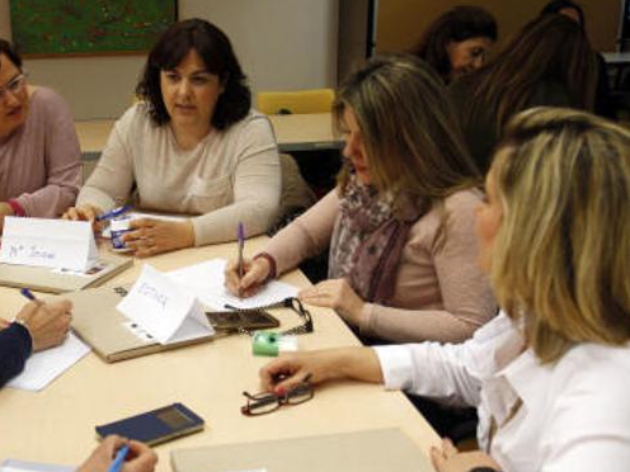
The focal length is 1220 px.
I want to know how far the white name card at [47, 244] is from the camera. About 8ft
